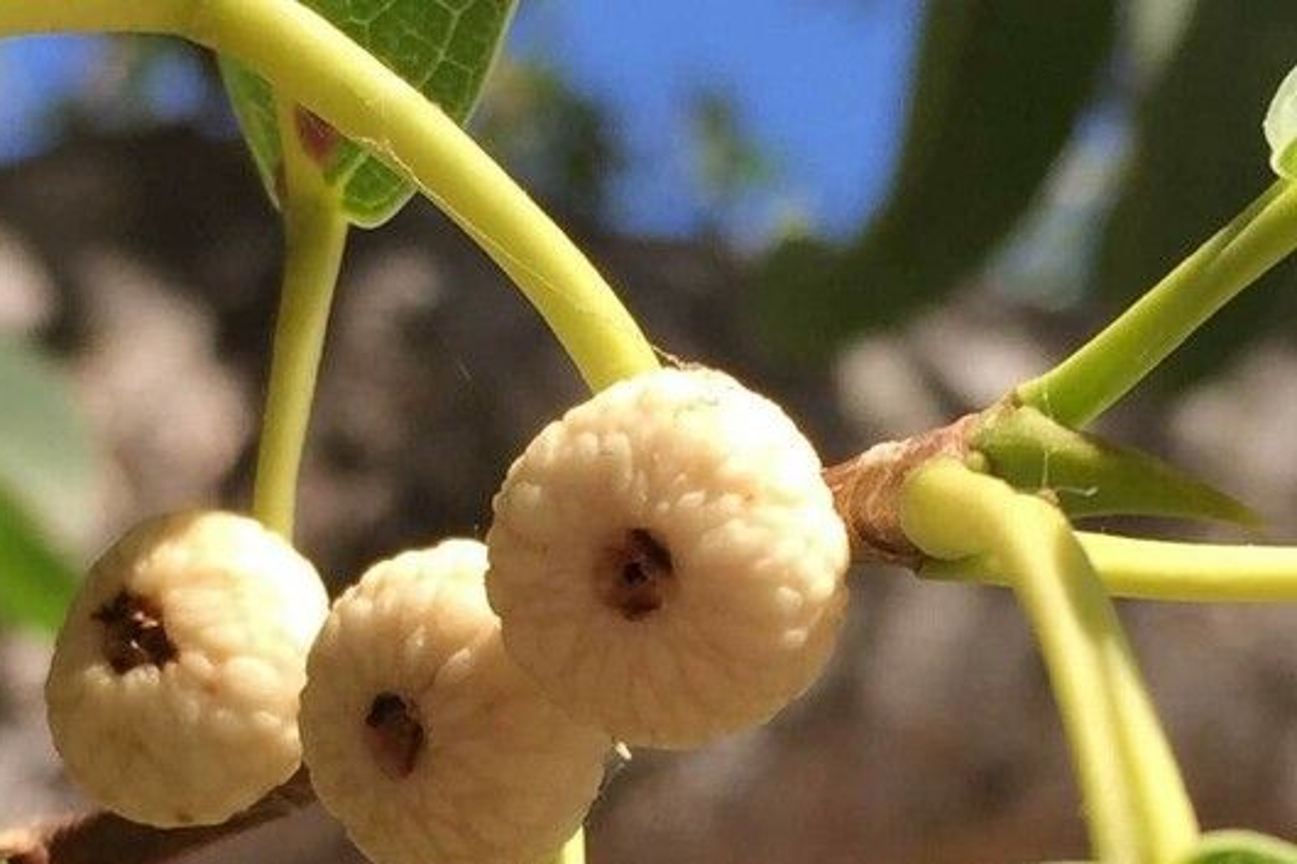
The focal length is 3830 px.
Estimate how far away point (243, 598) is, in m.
0.12
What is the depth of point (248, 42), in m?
0.12
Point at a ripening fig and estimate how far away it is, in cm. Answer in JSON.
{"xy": [669, 559], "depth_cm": 10.5}
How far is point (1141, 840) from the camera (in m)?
0.10
